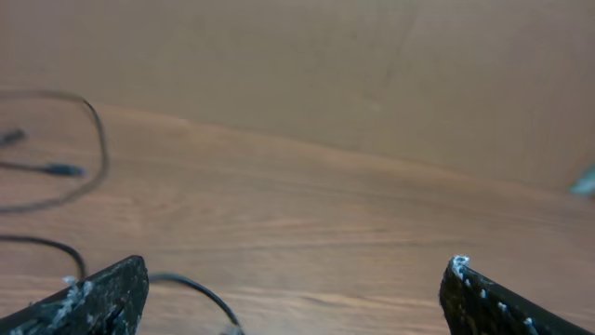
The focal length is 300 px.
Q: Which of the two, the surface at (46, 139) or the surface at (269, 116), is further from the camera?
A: The surface at (269, 116) is more distant.
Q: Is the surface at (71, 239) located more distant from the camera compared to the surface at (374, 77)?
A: No
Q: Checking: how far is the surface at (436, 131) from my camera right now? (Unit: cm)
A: The surface at (436, 131) sits about 70.6 cm away.
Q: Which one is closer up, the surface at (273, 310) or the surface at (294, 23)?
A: That's the surface at (273, 310).
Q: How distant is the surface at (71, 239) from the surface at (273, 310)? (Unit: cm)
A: ~22.9 cm
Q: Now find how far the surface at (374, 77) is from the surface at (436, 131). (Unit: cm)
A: Best guess: 21.7 cm.
